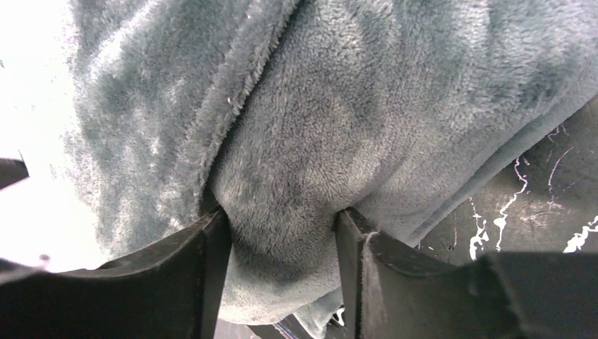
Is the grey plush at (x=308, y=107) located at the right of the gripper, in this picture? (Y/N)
Y
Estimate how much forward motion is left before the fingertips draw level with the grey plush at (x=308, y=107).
7 mm
